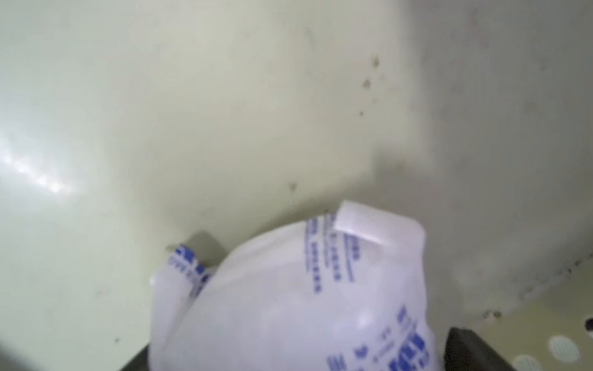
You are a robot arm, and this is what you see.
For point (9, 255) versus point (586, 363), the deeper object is point (586, 363).
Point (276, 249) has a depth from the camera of 81 mm.
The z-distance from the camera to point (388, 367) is 75 mm.
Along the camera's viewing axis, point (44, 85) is 68 mm out.
